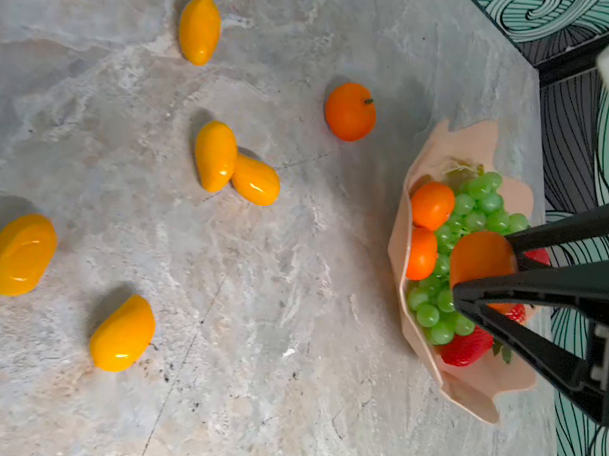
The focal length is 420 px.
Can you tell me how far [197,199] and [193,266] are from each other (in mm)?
40

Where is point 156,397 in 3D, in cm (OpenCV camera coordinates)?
(-8.4, 9.0, 22.0)

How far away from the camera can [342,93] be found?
34.5 centimetres

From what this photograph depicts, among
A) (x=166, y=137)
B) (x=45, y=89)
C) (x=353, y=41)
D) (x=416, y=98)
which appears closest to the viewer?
(x=45, y=89)

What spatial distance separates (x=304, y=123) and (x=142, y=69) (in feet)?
0.43

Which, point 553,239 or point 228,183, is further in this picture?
point 228,183

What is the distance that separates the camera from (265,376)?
274 millimetres

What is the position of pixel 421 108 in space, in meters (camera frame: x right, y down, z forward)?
(0.120, -0.113, 0.466)

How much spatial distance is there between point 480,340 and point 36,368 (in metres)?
0.34

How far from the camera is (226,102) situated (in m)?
0.29

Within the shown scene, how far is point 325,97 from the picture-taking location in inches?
14.23

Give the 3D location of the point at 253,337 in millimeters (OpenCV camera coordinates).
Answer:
(-35, 70, 273)

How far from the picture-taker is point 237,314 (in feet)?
0.88

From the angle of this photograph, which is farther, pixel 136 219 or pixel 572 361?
pixel 136 219

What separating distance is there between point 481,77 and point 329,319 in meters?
0.41

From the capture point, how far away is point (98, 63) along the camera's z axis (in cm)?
23.2

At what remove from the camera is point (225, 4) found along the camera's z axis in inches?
11.90

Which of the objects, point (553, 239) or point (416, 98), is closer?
point (553, 239)

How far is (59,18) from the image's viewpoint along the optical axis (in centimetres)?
22.2

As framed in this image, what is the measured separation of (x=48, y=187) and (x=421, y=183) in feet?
0.98

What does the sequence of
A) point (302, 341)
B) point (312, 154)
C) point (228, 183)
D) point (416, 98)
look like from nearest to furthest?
point (228, 183) < point (302, 341) < point (312, 154) < point (416, 98)

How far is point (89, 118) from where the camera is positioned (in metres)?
0.22

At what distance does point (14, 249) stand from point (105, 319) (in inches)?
2.25
